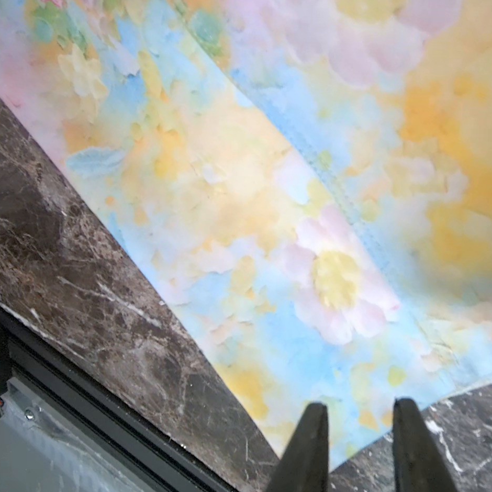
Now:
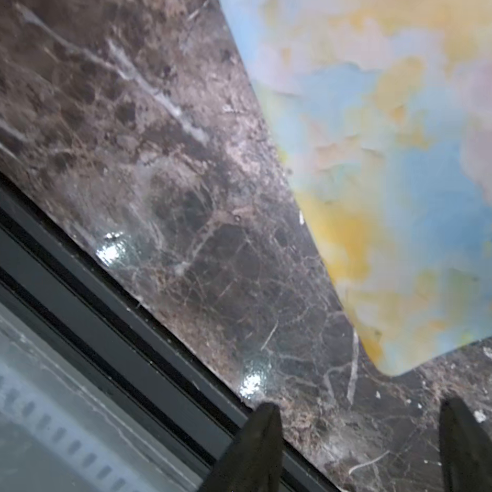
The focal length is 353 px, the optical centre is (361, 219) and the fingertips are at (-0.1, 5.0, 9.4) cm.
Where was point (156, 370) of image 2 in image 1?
[195, 485]
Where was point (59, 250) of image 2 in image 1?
[120, 411]
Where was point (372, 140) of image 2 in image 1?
[242, 314]
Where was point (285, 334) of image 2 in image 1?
[254, 445]
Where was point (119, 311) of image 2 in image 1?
[161, 446]
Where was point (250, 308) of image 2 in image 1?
[227, 430]
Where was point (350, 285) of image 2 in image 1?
[260, 423]
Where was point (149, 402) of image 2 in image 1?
out of view
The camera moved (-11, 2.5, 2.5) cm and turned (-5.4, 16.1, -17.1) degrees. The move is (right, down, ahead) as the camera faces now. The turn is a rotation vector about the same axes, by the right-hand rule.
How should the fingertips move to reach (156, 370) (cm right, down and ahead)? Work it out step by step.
Same point in image 1: (195, 485)
Lens distortion: small
Without the rotation = (195, 485) rotated by (5.4, -16.1, 17.1) degrees = (-16, 406)
Parallax in x = -16 - 156 = -172 px
Pixels from centre = -16 - 361 = -377 px
Depth = (focal length * move right - pixels from centre * move ahead) / parallax = (353 * (-11) - (-377) * 2.5) / (-172) = (-3883 - (-942.5)) / (-172) = -2940.5 / (-172) = 17.1 cm
Right of the camera: about -10.0 cm
Down from the camera: about 6.9 cm
From the fingertips = (right, down, depth) - fingertips = (-10.0, 6.9, 17.1) - (-0.1, 5.0, 9.4) = (-9.9, 1.9, 7.7) cm
Between the fingers? no
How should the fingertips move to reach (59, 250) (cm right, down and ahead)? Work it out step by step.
Same point in image 1: (120, 411)
Lens distortion: small
Without the rotation = (120, 411) rotated by (5.4, -16.1, 17.1) degrees = (-109, 307)
Parallax in x = -109 - 59 = -168 px
Pixels from centre = -109 - 361 = -470 px
Depth = (focal length * move right - pixels from centre * move ahead) / parallax = (353 * (-11) - (-470) * 2.5) / (-168) = (-3883 - (-1175)) / (-168) = -2708 / (-168) = 16.1 cm
Right of the camera: about -13.9 cm
Down from the camera: about 1.3 cm
From the fingertips = (right, down, depth) - fingertips = (-13.9, 1.3, 16.1) - (-0.1, 5.0, 9.4) = (-13.8, -3.7, 6.7) cm
Between the fingers? no
